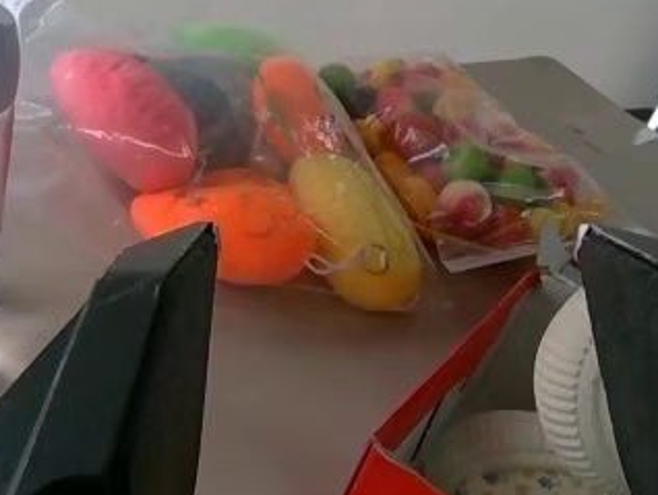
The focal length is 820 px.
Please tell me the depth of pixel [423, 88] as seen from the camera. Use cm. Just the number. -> 56.5
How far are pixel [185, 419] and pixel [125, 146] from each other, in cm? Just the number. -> 34.5
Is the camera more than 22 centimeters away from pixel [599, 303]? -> no
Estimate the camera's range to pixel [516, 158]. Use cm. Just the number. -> 51.7
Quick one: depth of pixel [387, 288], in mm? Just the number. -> 422
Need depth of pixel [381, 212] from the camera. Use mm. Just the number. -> 430
